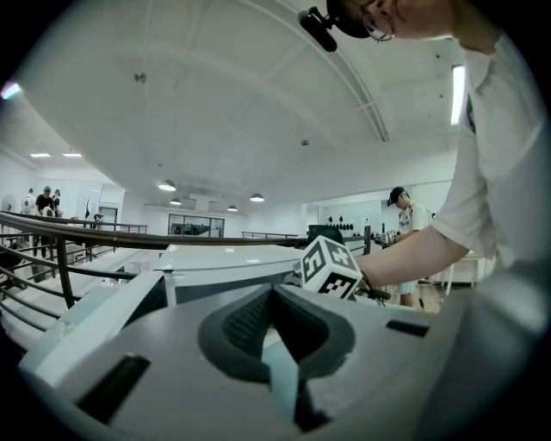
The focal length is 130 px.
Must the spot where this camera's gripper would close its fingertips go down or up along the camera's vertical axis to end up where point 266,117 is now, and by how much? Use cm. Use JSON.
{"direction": "up", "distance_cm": 235.9}

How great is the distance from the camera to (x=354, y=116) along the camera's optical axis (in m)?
2.119

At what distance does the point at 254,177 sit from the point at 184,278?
5.419 metres

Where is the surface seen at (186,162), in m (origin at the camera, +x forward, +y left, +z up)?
(3.637, 2.970, 1.940)

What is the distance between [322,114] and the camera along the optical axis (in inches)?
88.30

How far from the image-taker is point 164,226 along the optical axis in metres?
4.961

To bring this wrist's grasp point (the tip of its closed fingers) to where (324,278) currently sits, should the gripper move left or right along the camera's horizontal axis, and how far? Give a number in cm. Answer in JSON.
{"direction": "right", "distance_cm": 5.4}

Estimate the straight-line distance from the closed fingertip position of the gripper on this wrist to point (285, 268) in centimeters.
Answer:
19.0

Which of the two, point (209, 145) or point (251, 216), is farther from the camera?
point (251, 216)

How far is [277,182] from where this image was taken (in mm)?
5283

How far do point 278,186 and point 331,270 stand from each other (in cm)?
532.5

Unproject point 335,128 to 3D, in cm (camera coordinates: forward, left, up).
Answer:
(261.7, -146.0, 223.4)

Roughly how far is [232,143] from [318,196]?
3049 millimetres

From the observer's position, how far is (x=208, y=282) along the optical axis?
188mm

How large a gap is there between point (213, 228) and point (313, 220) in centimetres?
443.7

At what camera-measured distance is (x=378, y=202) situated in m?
3.947

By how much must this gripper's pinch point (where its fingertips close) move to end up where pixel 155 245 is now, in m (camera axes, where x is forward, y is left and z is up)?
(0.388, 0.596, -0.068)

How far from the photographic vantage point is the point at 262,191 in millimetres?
6078

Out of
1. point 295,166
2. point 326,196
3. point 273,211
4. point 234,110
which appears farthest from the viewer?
point 273,211

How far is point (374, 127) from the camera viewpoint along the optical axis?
2.091 metres

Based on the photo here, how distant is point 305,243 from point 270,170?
4350 millimetres

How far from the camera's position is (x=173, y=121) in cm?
207.6

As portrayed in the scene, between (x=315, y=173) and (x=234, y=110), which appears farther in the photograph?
(x=315, y=173)

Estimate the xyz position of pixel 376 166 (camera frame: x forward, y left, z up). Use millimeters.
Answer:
(2675, -2573, 1366)

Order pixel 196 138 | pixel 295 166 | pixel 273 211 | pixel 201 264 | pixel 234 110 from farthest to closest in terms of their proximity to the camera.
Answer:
pixel 273 211 → pixel 295 166 → pixel 196 138 → pixel 234 110 → pixel 201 264

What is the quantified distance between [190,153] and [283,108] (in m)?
2.988
